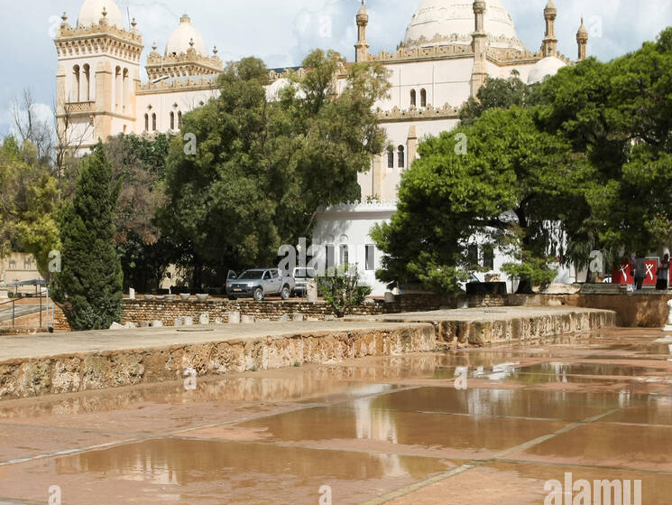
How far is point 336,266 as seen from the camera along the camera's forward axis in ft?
149

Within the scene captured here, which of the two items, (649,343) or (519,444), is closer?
(519,444)

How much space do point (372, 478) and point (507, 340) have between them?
12.1 meters

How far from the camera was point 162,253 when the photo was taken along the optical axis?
49.4 metres

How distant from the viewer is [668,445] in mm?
6532

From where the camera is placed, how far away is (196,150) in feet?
146

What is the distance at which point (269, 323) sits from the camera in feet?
48.4

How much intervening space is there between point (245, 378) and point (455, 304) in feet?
76.1

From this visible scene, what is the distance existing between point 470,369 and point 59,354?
528cm

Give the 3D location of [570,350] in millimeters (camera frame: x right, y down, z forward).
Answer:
(3620, 1519, 15704)

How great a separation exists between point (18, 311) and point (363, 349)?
1037 inches

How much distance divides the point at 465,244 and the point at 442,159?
3468 mm

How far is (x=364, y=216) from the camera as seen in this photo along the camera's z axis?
149 ft

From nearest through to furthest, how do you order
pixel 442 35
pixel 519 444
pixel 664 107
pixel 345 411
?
pixel 519 444 < pixel 345 411 < pixel 664 107 < pixel 442 35

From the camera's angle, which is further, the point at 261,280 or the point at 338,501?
the point at 261,280

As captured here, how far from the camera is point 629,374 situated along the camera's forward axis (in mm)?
11593

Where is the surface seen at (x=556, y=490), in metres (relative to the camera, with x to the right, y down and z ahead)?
(1.12, 1.20, 5.12)

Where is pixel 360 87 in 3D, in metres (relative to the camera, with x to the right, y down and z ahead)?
(1.11, -7.51, 46.89)

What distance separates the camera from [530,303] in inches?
1097

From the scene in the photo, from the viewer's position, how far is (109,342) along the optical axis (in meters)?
10.3

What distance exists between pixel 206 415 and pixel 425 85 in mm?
66735

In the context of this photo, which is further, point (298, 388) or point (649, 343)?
point (649, 343)

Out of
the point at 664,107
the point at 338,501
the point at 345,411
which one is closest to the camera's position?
the point at 338,501
